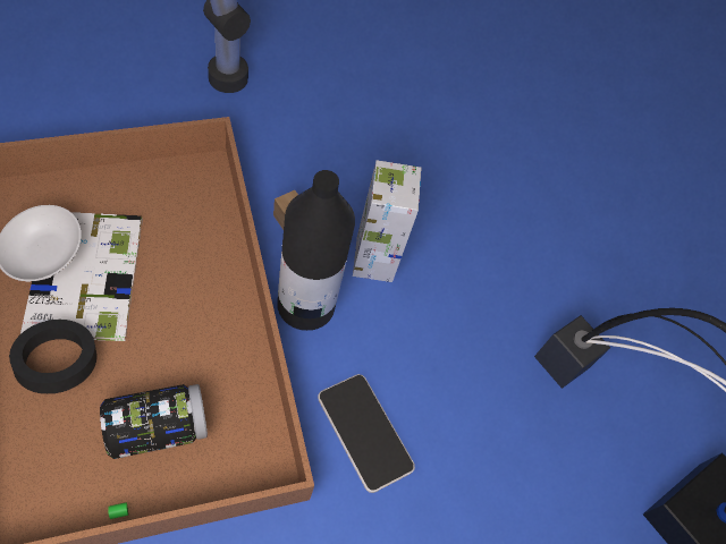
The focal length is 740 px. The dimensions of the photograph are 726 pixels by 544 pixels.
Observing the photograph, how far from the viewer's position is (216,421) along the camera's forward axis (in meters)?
1.006

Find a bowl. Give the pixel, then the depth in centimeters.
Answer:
[38, 243], 108.3 centimeters

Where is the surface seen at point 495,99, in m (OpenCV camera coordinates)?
(0.244, -0.320, 1.385)

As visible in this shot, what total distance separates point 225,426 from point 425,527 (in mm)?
299

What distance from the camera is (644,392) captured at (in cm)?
112.4

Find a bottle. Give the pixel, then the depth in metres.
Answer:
(314, 253), 0.906 metres

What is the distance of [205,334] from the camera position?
1066 millimetres

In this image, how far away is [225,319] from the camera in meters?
1.083

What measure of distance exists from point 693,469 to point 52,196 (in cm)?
103.6

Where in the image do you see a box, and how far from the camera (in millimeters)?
(387, 220), 1014 millimeters

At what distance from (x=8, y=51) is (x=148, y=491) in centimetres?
82.8

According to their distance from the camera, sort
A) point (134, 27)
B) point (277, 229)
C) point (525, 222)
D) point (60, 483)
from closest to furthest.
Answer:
point (60, 483) → point (277, 229) → point (525, 222) → point (134, 27)

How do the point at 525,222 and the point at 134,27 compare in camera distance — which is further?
the point at 134,27

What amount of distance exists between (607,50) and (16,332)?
3.937 feet

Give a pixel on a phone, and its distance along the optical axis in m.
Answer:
(365, 433), 1.022 m

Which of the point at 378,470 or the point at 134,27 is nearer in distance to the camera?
the point at 378,470

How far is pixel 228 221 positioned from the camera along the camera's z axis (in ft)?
3.830

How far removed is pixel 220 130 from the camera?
3.912 ft

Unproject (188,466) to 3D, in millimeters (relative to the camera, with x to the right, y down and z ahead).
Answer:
(-230, 257, 970)

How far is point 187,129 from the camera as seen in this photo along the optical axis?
1169 mm

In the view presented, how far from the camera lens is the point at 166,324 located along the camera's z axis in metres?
1.065
